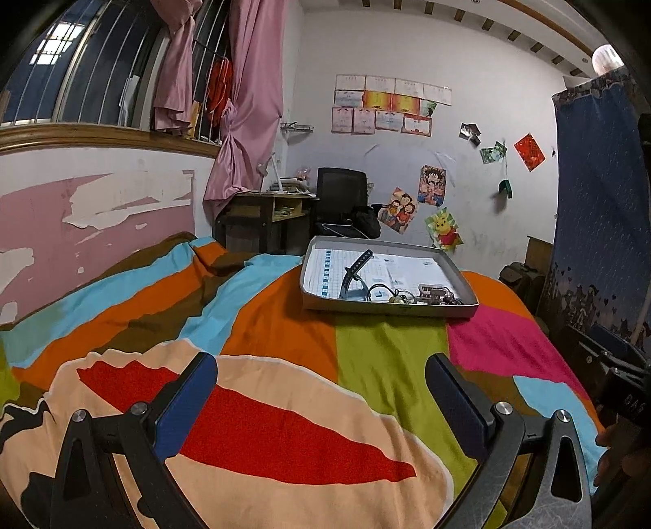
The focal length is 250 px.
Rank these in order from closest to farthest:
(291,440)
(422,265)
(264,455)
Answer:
(264,455) < (291,440) < (422,265)

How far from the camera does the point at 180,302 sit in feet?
2.112

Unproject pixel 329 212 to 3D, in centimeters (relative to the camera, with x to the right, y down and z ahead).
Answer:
(5.9, -55.9, 193.1)

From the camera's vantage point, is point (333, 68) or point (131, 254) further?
point (333, 68)

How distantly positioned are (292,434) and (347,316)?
0.784ft

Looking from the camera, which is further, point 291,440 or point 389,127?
point 389,127

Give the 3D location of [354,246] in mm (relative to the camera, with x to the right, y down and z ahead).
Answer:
(84, -92, 626)

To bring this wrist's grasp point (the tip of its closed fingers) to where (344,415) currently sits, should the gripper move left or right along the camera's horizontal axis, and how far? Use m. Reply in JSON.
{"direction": "right", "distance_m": 0.029}

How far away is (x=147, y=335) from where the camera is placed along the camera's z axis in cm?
45.7

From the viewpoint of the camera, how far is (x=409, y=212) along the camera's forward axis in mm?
2137

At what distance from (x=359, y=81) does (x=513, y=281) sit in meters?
2.198

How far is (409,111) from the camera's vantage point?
1827 mm

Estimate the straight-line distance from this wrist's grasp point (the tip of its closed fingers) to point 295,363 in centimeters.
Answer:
24.7

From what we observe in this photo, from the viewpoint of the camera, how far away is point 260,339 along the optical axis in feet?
1.326

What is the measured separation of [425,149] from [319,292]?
6.984ft

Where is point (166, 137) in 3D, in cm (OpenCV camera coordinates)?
(-68.3, -64.0, 80.5)

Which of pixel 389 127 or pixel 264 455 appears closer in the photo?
pixel 264 455

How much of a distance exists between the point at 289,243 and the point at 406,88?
1.985 metres

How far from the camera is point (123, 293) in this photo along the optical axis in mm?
606

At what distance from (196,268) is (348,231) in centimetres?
117.2

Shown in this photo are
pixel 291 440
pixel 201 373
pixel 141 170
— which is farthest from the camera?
pixel 141 170

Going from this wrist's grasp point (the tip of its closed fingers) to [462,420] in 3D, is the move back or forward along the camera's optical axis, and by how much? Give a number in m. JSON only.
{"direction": "back", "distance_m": 0.061}

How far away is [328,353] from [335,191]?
72.37 inches

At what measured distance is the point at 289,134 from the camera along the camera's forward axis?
2137 mm

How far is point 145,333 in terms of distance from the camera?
46.3 centimetres

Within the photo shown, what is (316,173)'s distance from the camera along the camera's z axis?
218.1cm

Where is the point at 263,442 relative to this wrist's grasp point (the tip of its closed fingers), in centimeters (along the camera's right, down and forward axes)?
(-6.3, 13.8, 9.7)
